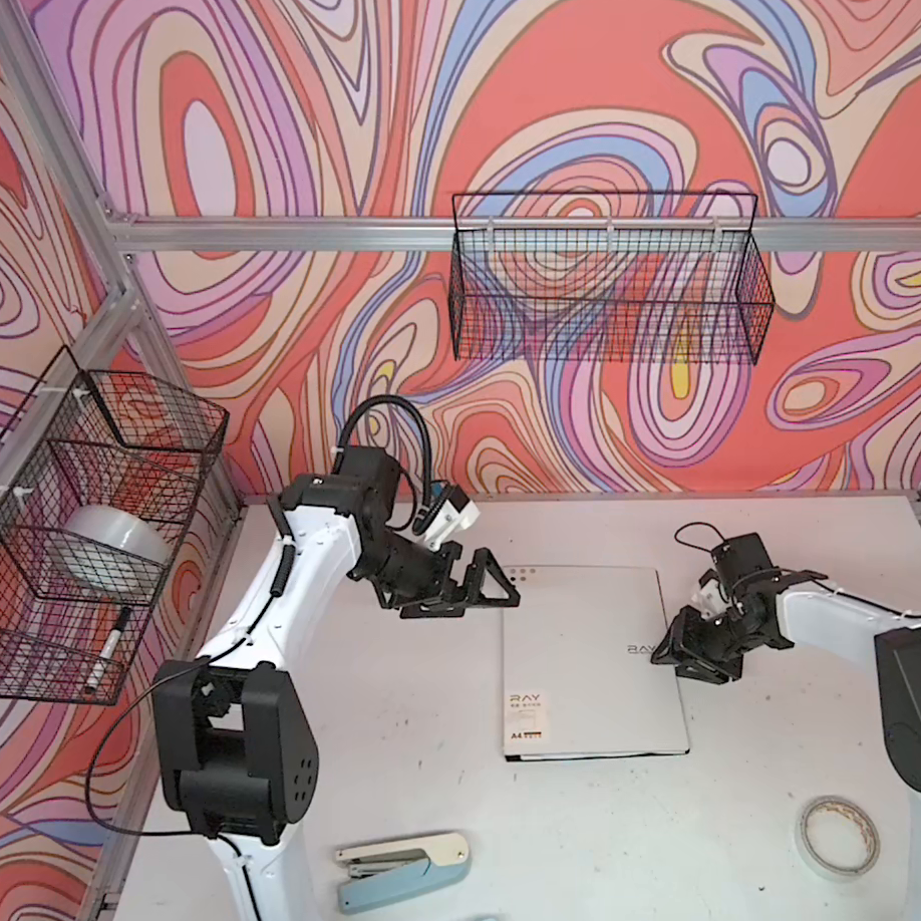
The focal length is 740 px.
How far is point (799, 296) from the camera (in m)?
1.014
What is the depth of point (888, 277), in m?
1.001
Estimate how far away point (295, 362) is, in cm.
108.0
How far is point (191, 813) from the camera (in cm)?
52.8
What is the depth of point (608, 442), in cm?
120.8
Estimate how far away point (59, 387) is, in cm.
81.2
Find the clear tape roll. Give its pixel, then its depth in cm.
(808, 856), 84.6 cm
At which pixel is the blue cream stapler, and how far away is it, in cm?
(394, 872), 82.2 cm
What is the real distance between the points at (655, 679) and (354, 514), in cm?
52.3
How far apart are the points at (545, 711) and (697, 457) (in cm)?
52.4
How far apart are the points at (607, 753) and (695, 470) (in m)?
0.537
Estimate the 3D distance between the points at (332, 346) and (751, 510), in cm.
71.5
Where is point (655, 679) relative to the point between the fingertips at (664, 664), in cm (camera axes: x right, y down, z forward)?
-1.3, 2.0, -0.3
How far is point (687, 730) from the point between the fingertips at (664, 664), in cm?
10.1
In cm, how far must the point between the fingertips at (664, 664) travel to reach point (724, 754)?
14.4
